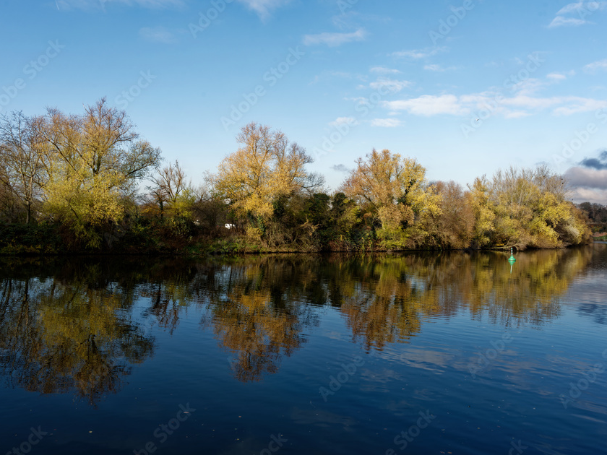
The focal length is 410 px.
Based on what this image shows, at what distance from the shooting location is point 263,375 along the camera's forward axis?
374 inches

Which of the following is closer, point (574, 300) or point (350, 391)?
point (350, 391)

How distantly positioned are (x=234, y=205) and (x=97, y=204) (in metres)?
13.6

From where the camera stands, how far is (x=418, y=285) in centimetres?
2412

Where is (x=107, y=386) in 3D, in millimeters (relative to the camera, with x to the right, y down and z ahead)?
(-4057, 3297, 8584)

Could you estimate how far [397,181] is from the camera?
50.4 meters

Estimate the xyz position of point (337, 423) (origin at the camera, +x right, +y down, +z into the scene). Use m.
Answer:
(0.60, 3.51, 7.42)

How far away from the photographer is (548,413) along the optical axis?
8.09m

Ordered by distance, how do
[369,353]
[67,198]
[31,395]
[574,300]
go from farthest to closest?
1. [67,198]
2. [574,300]
3. [369,353]
4. [31,395]

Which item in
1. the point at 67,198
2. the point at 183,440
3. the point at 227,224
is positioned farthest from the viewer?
the point at 227,224

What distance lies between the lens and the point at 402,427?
24.2 ft

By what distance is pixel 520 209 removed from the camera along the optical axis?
61.5m

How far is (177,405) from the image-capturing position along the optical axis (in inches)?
308

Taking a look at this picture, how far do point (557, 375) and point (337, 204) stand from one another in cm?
4084

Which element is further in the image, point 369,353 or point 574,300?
point 574,300

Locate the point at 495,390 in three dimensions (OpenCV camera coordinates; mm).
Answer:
(4203, 3568, 9068)

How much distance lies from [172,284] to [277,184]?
71.2 ft

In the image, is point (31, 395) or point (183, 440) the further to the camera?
point (31, 395)

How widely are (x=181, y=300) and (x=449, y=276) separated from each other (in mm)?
19001

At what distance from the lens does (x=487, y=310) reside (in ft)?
56.5

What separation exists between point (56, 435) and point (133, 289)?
13.7 metres

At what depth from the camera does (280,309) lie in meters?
16.6

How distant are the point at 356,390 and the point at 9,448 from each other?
6.14m
